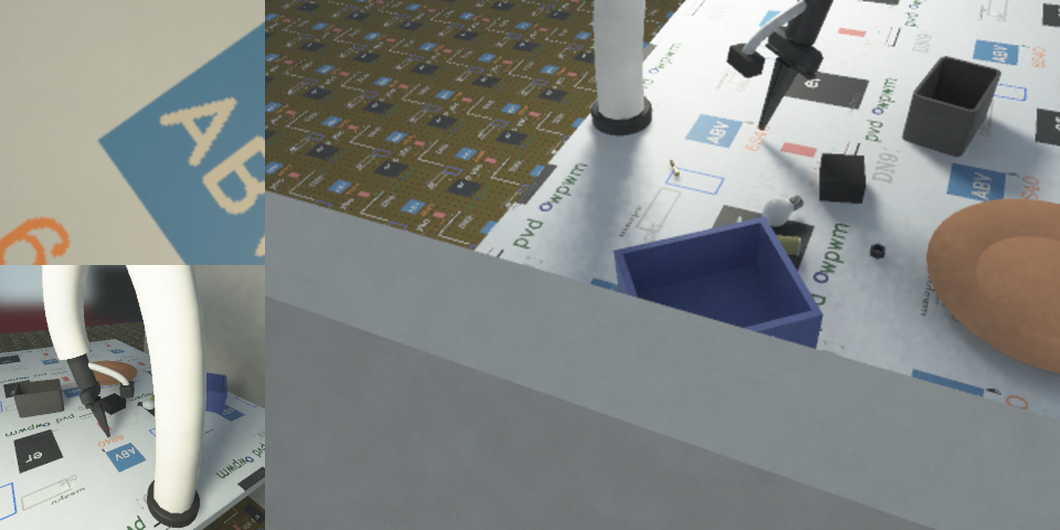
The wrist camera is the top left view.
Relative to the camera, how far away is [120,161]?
123 mm

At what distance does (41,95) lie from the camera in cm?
12.1

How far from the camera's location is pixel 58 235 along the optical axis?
0.390 feet

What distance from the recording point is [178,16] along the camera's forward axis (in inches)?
5.11
